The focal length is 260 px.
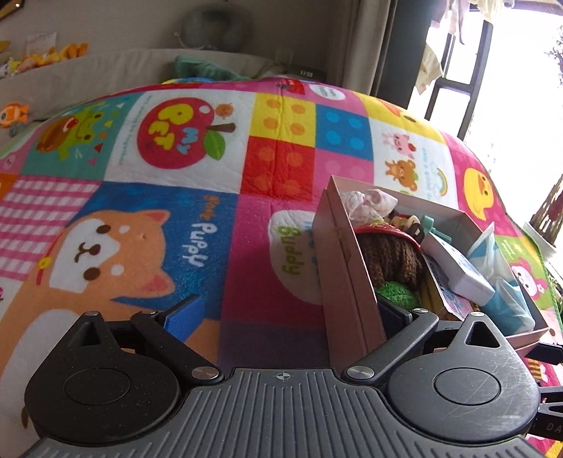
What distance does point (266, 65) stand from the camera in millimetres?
876

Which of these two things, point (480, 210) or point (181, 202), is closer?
point (181, 202)

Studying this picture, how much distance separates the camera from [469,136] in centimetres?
204.9

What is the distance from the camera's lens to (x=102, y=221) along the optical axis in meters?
0.231

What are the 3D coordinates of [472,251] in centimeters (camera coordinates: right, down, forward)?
(18.0, 1.8, 20.2)

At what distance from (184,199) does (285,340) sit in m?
0.201

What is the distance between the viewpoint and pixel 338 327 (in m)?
0.158

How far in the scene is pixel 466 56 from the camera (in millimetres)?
1822

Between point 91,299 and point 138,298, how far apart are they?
0.132 ft

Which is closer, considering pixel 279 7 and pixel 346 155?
pixel 346 155

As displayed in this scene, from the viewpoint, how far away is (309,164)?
14.41 inches

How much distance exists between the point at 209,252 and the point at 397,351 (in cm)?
19.2

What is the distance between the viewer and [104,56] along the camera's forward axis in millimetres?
735

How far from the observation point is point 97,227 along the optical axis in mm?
222

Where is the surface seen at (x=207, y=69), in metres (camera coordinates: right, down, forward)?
(-0.258, -0.557, 0.748)

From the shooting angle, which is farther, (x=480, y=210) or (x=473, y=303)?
(x=480, y=210)

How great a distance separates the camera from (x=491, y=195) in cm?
45.4

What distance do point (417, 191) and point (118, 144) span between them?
47.7cm

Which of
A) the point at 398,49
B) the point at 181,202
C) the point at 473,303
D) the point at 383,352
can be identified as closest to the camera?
the point at 383,352

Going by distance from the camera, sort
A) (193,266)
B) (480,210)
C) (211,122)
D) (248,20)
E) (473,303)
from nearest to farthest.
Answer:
1. (473,303)
2. (193,266)
3. (211,122)
4. (480,210)
5. (248,20)

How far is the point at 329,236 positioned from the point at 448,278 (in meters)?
0.104

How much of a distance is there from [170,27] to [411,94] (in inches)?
43.33

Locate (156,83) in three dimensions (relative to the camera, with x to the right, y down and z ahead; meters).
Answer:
(-0.485, -0.572, 0.808)
